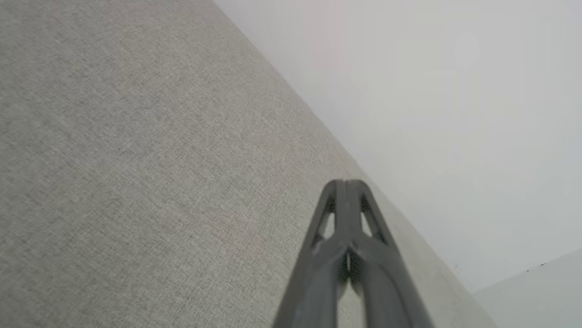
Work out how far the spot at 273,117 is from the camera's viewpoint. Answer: Approx. 0.373 m
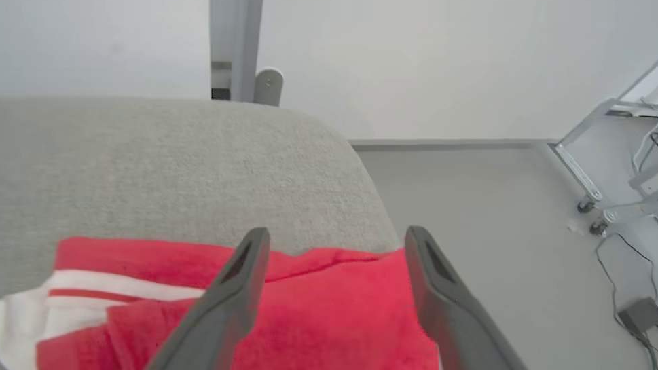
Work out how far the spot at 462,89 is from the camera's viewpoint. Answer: Approx. 0.691 m
